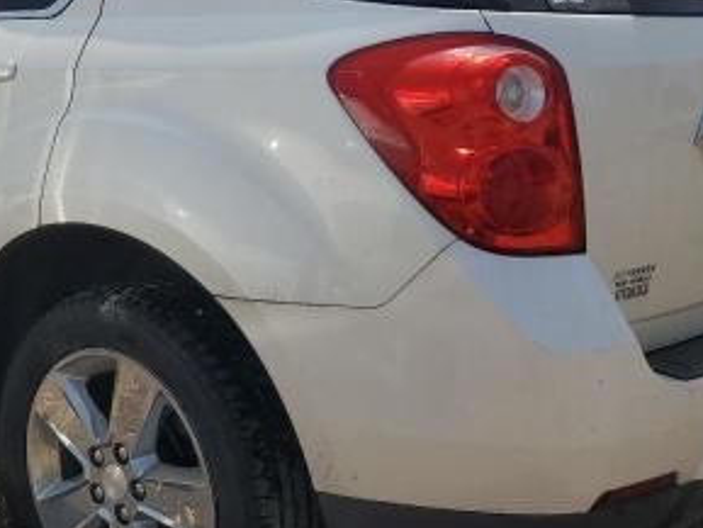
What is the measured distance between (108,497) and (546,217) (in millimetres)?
1080

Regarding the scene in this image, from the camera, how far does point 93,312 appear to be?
94.0 inches

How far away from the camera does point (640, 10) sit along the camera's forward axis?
2.28m

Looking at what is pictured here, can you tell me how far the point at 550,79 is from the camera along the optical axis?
2058mm

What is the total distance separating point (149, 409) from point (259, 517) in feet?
1.04

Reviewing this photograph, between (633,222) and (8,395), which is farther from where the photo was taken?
(8,395)

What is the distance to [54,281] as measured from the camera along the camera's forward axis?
262 centimetres

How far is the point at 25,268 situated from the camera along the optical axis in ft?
8.51

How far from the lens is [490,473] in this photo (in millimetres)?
2071

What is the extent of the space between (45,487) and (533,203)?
4.09 ft

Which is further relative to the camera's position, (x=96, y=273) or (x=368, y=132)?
(x=96, y=273)

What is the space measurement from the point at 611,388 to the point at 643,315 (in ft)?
0.68

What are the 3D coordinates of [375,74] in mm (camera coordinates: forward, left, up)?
(2042, -40, 314)

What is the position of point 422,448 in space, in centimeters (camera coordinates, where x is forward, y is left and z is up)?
(207, -11, -30)

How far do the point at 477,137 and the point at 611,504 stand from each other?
0.65 m

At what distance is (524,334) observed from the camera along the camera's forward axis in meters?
2.00

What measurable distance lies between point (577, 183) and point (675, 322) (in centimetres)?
38

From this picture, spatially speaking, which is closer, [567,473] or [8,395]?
[567,473]

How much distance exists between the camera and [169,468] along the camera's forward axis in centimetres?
241

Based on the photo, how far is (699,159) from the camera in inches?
90.9

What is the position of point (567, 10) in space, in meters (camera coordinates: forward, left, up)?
(2.16, -0.37, 0.44)
